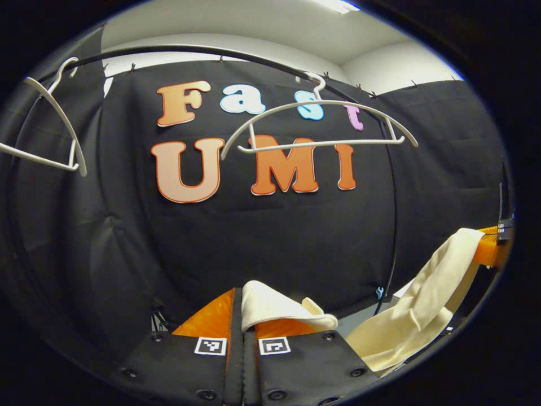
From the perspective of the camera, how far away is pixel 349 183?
91.5cm

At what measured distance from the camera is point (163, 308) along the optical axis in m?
0.654

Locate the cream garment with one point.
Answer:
(418, 305)

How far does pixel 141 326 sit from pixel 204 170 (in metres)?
0.847

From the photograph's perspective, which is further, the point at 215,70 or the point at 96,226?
the point at 215,70

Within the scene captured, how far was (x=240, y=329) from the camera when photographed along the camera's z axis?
75 millimetres

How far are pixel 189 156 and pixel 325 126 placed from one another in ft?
2.381

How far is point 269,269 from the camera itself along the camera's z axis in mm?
798

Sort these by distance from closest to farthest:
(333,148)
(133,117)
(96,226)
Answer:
(96,226) → (133,117) → (333,148)

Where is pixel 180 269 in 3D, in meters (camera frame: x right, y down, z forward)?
(-0.393, 0.341, 0.687)

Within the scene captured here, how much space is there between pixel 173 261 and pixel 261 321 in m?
0.766

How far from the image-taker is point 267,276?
797mm

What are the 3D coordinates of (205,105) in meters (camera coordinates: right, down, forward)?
(-0.292, -0.539, 0.710)

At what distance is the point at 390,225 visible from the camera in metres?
1.026

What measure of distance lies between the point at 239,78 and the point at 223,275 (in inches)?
45.57

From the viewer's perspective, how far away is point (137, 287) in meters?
0.535

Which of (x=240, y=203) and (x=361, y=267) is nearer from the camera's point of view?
(x=240, y=203)

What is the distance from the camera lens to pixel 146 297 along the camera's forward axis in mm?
562
